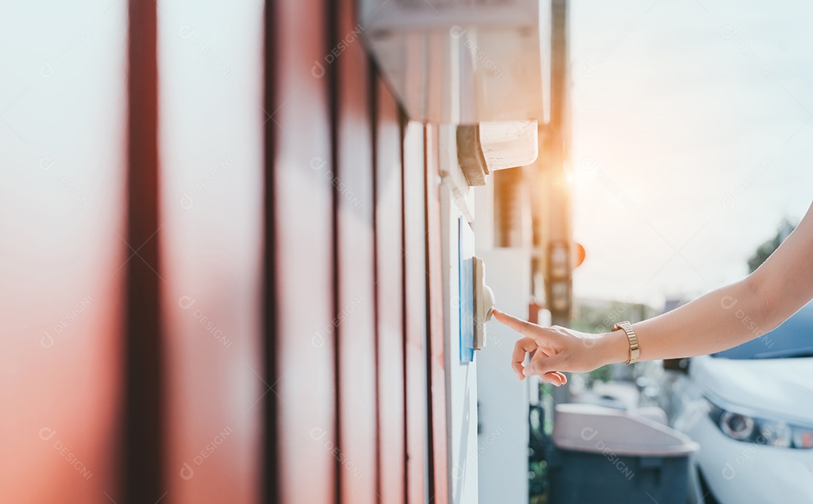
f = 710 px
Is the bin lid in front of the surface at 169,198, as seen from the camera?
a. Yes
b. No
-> b
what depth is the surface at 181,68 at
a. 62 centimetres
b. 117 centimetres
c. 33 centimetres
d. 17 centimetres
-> a
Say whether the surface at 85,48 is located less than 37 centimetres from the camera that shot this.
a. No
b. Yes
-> a
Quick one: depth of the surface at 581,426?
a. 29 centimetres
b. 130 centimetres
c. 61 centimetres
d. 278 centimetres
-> d
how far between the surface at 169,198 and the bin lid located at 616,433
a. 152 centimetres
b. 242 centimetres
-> b
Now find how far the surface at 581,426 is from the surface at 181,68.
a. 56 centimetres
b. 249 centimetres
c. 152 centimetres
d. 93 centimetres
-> b
